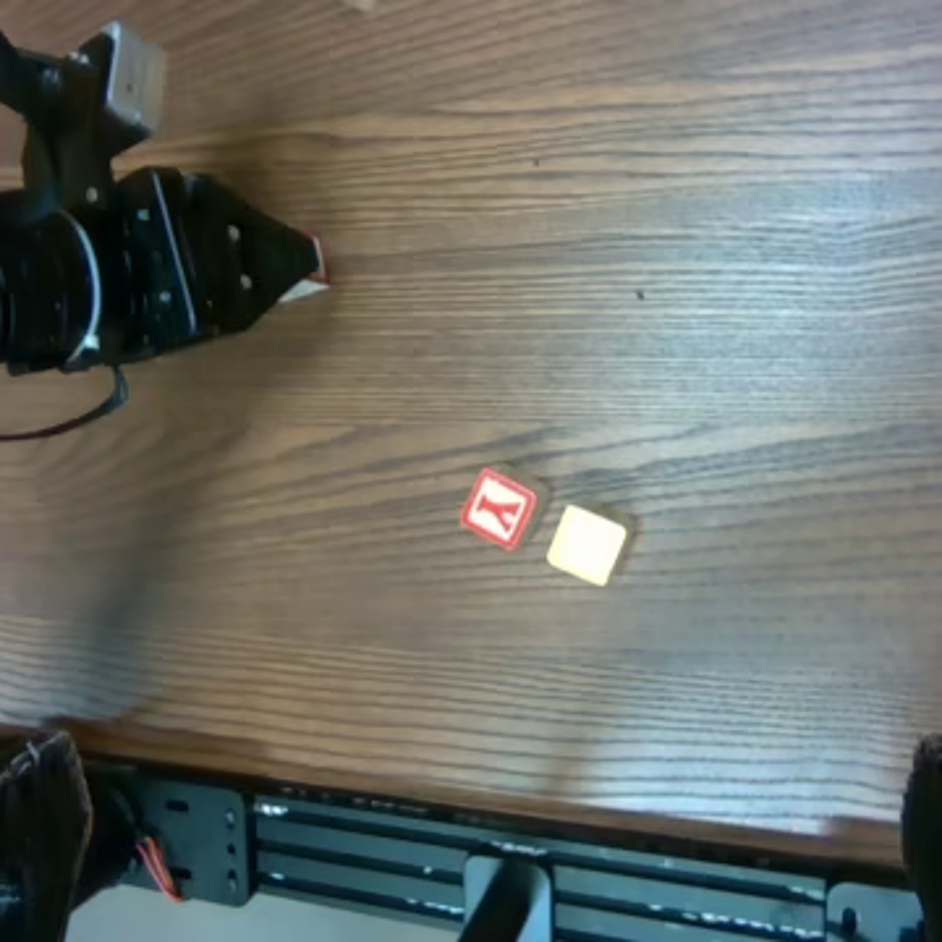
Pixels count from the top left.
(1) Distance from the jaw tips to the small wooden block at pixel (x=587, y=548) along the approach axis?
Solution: Roughly 0.270 metres
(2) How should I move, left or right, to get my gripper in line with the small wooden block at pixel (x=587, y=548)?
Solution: Right
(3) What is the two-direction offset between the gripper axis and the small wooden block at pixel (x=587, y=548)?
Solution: Right by 0.043 metres / down by 0.126 metres
